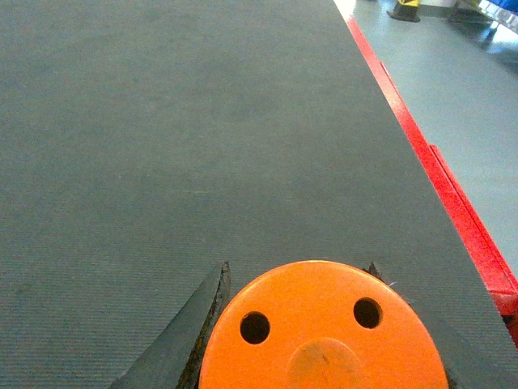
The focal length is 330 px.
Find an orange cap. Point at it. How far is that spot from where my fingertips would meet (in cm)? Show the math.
Where the fingertips would meet: pixel (292, 276), depth ~ 10.1 cm
Orange cap: pixel (316, 323), depth ~ 6.4 cm
Ahead = object depth - fingertip depth = 6.4 - 10.1 = -3.7 cm
Right of the fingertips ~ 0.1 cm
Down from the fingertips ~ 0.1 cm
Straight-line distance = sqrt(ahead**2 + right**2 + down**2) = sqrt((-3.7)**2 + 0.1**2 + 0.1**2) = 3.7 cm
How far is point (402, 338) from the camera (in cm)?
6.3
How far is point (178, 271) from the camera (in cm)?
27.2
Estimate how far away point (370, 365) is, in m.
0.061
